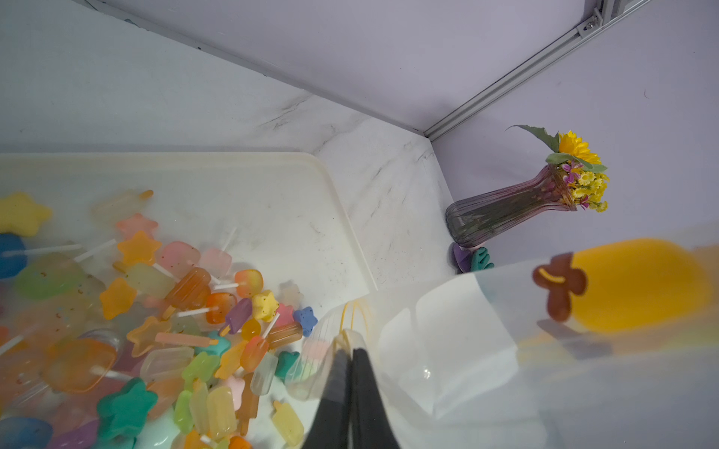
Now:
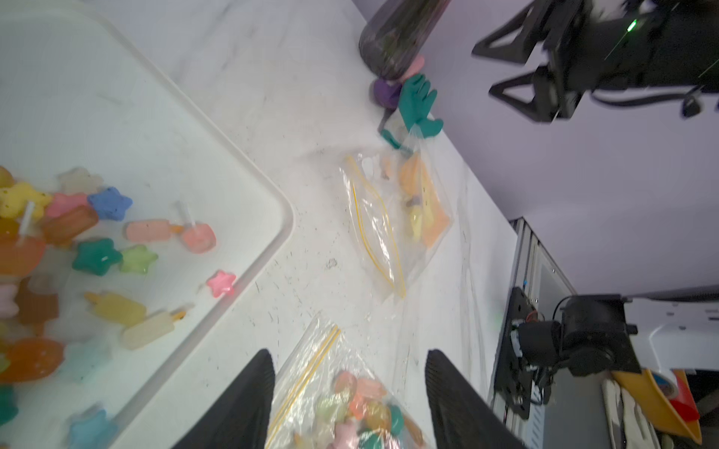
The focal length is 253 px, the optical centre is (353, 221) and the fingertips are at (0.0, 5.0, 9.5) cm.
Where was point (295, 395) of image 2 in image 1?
out of view
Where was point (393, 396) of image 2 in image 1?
out of view
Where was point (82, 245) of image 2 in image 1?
[283, 353]
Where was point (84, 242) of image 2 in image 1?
[285, 351]
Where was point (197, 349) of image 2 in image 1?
out of view
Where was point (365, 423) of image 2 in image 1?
out of view
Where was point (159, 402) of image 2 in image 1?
out of view
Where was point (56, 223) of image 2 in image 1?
[277, 332]
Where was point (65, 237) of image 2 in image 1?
[277, 345]
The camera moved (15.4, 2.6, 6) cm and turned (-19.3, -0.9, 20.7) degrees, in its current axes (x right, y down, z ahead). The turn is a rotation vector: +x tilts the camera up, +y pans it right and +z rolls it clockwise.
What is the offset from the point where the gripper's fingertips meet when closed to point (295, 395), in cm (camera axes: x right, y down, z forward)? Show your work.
In image 1: out of view, so can't triangulate
Estimated depth ≈ 21.6 cm
Right of the camera ≈ -5.0 cm
Down from the camera ≈ 13.9 cm
Offset = (right, down, depth) - fingertips = (-5.0, 13.9, 21.6) - (0.0, 5.0, 9.5) = (-5.0, 8.9, 12.1) cm
Between the fingers? no
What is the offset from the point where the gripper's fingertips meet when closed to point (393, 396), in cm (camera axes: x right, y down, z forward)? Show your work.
In image 1: out of view, so can't triangulate
Estimated depth ≈ 26.6 cm
Right of the camera ≈ 4.2 cm
Down from the camera ≈ 17.3 cm
Offset = (right, down, depth) - fingertips = (4.2, 17.3, 26.6) - (0.0, 5.0, 9.5) = (4.2, 12.3, 17.1) cm
Between the fingers? no
